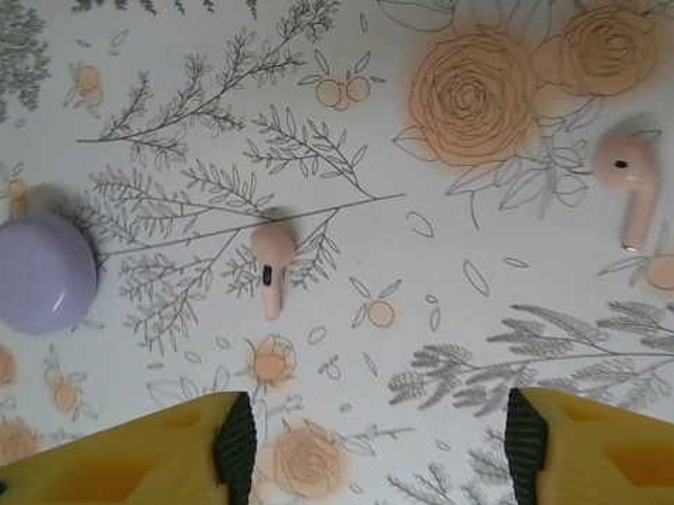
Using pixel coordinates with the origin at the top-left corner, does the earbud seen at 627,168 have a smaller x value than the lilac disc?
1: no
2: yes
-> 1
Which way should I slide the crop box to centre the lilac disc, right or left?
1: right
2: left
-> 2
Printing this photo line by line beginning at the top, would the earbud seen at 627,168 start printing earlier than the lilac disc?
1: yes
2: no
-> 1
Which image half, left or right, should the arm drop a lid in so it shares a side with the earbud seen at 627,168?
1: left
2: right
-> 2
